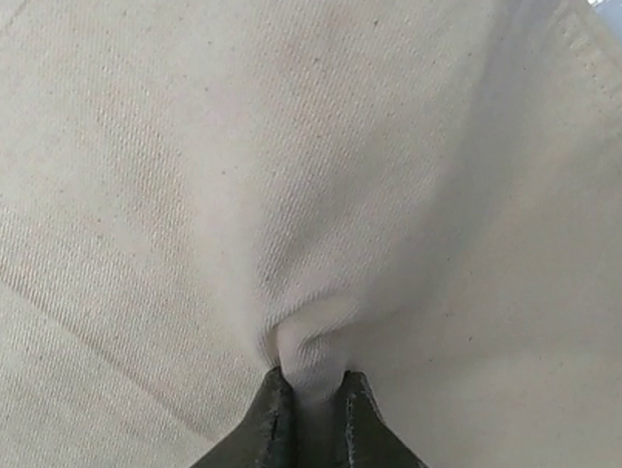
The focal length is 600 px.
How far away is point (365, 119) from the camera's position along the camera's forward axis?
0.157 meters

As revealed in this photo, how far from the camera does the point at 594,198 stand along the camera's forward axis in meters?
0.155

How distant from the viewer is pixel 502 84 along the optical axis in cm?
15.6

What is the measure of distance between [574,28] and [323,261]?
8.8 centimetres

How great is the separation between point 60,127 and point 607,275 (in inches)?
6.15

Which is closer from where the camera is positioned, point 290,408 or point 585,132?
point 290,408

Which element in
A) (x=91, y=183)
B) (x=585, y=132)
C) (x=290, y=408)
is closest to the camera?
(x=290, y=408)

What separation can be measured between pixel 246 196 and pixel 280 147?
0.053 feet

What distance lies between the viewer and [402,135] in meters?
0.157

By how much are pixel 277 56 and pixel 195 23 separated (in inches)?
0.98

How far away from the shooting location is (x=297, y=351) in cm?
15.8

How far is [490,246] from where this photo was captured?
0.526 feet

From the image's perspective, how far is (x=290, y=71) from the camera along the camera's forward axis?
160 millimetres

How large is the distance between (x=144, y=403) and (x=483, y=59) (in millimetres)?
136

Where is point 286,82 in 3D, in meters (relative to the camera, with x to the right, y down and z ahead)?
(-0.006, -0.039, 0.161)

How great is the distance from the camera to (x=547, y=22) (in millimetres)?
154

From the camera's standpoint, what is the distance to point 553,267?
15.8cm

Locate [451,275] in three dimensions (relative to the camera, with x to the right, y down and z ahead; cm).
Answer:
(3.8, 1.1, 16.1)

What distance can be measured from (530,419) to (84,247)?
0.137 metres

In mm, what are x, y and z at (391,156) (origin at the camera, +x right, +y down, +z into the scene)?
(21, -20, 158)

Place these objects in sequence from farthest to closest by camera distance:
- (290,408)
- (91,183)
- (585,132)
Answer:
1. (91,183)
2. (585,132)
3. (290,408)

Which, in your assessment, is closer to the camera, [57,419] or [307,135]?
[307,135]

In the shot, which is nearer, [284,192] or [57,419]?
[284,192]
